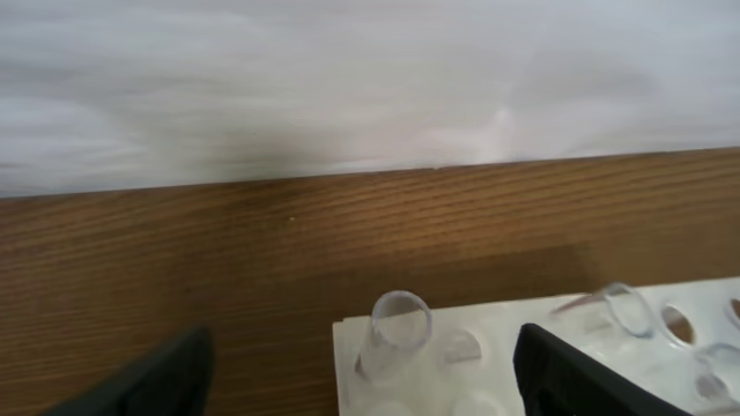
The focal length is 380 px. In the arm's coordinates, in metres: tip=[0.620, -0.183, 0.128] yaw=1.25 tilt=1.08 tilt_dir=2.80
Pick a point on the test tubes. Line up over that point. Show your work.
Test tubes: at (391, 333)
Going straight down, the gripper lands at: (357, 380)
Offset right in the image ≈ 0.013 m
Offset up in the image ≈ 0.019 m
Image right, in the arm's axes = (cos(yaw), sin(yaw)) = (cos(1.25), sin(1.25)) = (0.315, 0.949)
Image up, in the arm's axes = (-sin(yaw), cos(yaw)) = (-0.949, 0.315)
Move = offset right * image right + offset up * image up = 0.013 * (0.315, 0.949) + 0.019 * (-0.949, 0.315) = (-0.014, 0.018) m
Goal = tip + move = (0.620, -0.183) + (-0.014, 0.018) = (0.606, -0.165) m
Distance to move = sqrt((-0.014)^2 + 0.018^2) = 0.023 m
Lined up before the move (within 0.02 m)? 0.023 >= 0.02, so no
